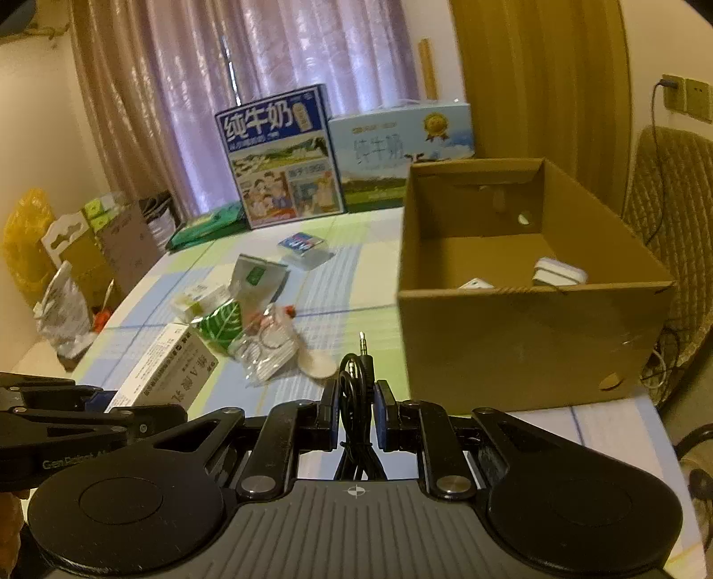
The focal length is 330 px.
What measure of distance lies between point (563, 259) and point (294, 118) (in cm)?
53.1

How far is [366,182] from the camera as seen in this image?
0.636m

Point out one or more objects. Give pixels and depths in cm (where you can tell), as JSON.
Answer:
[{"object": "round white disc", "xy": [316, 363], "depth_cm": 35.4}, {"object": "coiled black audio cable", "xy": [354, 379]}]

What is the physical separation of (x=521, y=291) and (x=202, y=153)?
68.94 inches

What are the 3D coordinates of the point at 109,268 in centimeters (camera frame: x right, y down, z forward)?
(-95.7, -15.4, 104.2)

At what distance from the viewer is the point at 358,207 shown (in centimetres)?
67.1

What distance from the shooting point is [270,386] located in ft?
1.127

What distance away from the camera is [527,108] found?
0.610 metres

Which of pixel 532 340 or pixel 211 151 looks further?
pixel 211 151

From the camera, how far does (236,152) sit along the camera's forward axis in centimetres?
60.7

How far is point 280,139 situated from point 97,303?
1.081 meters

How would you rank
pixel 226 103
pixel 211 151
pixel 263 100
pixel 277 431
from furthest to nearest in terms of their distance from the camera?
1. pixel 211 151
2. pixel 226 103
3. pixel 263 100
4. pixel 277 431

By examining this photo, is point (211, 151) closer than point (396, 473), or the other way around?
point (396, 473)

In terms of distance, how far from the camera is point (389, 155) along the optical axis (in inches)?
23.41

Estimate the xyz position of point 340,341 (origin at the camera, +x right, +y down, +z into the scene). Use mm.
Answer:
(-17, 39, 383)

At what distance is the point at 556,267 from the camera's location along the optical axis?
306mm

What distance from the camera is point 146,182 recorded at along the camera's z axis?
157.4 cm

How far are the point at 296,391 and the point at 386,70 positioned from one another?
1.445 meters
